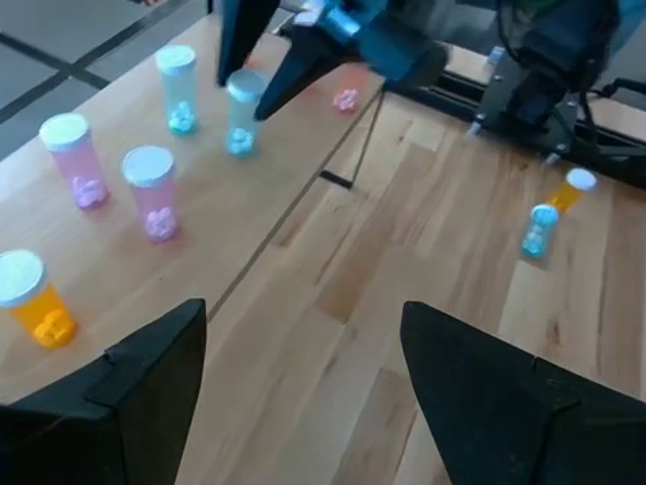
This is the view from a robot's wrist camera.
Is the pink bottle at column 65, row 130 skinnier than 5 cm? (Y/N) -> Y
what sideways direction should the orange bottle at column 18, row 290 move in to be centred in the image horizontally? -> right
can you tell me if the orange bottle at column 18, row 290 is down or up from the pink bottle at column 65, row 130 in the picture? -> down
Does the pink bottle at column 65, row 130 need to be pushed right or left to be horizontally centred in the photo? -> right
